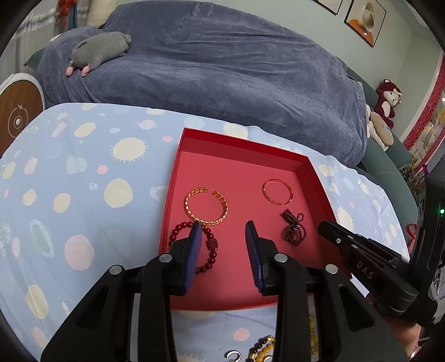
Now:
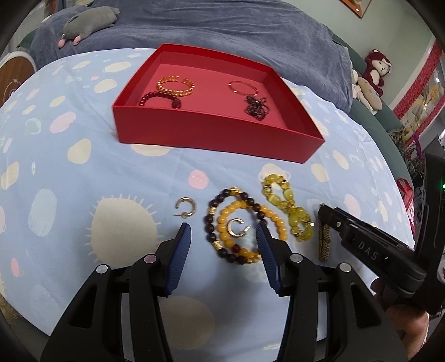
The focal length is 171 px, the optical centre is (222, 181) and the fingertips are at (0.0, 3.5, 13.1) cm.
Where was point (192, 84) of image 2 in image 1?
[225, 204]
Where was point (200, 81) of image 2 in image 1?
[229, 183]
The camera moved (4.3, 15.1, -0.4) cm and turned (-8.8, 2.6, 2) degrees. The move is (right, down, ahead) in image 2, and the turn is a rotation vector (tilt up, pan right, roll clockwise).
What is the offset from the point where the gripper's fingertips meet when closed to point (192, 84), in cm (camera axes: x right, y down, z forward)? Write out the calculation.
Match in image 1: (225, 204)
Lens distortion: too large to triangulate
Depth by eye ≈ 24.4 cm
Right of the camera ≈ -5.0 cm
Down from the camera ≈ -15.6 cm
Offset = (right, down, depth) - fingertips = (-5.0, -15.6, 24.4) - (0.0, 3.5, 13.1) = (-5.0, -19.1, 11.3) cm
If I closed now, would that point be between the fingertips? no
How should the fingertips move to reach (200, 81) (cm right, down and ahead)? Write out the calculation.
Match in image 1: (229, 183)
Lens distortion: too large to triangulate
Depth by eye ≈ 27.1 cm
Right of the camera ≈ -4.1 cm
Down from the camera ≈ -18.1 cm
Offset = (right, down, depth) - fingertips = (-4.1, -18.1, 27.1) - (0.0, 3.5, 13.1) = (-4.1, -21.6, 14.0) cm
If I closed now, would that point be between the fingertips? no
